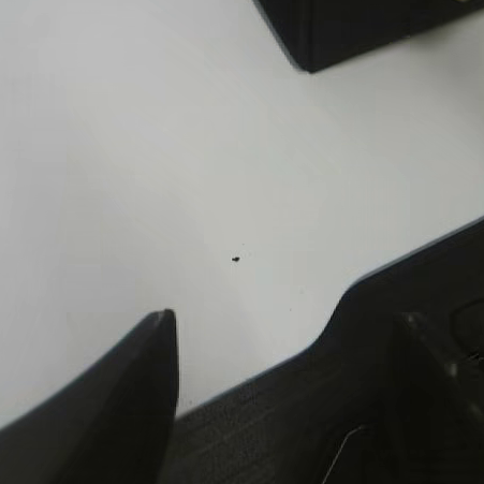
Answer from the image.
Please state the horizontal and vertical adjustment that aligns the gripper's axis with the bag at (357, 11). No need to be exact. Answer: You'd move 6 cm to the right and 7 cm up.
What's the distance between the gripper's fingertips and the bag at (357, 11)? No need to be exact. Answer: I'd put it at 31 cm.
